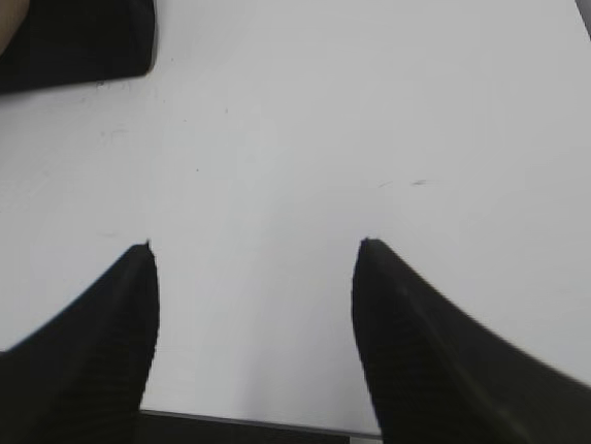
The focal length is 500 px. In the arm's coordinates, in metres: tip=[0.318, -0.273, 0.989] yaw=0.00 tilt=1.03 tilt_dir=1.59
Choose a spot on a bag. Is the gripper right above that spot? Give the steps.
Bag: pixel (86, 10)
Going straight down, the gripper lands at: (263, 429)
Gap right in the image ≈ -0.134 m
Gap up in the image ≈ 0.293 m
Image right, in the arm's axes = (cos(yaw), sin(yaw)) = (cos(0.00), sin(0.00)) = (1.000, 0.000)
Image up, in the arm's axes = (-sin(yaw), cos(yaw)) = (0.000, 1.000)
Move = gap right × image right + gap up × image up = -0.134 × (1.000, 0.000) + 0.293 × (0.000, 1.000) = (-0.134, 0.293) m
Goal = tip + move = (0.318, -0.273) + (-0.134, 0.293) = (0.184, 0.020) m
Distance to move = √((-0.134)² + 0.293²) = 0.322 m
Lined up (within 0.02 m)? 0.322 ≥ 0.02, so no
